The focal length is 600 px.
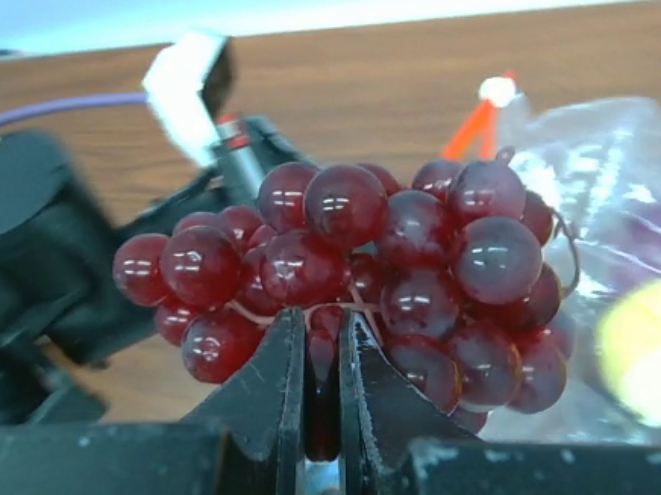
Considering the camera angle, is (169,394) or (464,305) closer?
(464,305)

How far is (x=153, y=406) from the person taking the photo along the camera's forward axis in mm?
526

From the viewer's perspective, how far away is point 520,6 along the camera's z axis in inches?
20.41

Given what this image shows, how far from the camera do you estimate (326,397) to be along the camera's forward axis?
0.11 m

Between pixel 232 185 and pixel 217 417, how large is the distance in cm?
21.6

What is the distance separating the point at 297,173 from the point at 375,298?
0.129 ft

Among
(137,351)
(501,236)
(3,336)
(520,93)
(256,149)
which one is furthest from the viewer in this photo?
(137,351)

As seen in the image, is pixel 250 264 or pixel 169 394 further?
pixel 169 394

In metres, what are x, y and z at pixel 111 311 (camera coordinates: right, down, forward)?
(-0.101, 0.029, 0.273)

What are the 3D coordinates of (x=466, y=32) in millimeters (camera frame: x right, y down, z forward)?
(120, -191, 529)

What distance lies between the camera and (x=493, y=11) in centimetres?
52.5

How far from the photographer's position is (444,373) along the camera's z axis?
5.34 inches

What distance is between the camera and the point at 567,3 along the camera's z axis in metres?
0.51

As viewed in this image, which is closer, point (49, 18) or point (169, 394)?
point (169, 394)

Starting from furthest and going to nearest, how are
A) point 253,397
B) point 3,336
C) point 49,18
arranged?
point 49,18 → point 3,336 → point 253,397

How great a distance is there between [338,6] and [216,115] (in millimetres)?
302

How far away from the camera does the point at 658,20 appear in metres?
0.47

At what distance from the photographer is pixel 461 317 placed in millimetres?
148

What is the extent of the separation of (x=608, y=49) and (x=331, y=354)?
463 mm

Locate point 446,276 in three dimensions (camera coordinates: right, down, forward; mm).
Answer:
(29, 7, 148)

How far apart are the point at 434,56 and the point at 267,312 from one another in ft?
1.43

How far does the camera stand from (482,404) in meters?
0.14

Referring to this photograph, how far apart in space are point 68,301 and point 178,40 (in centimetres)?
46.7
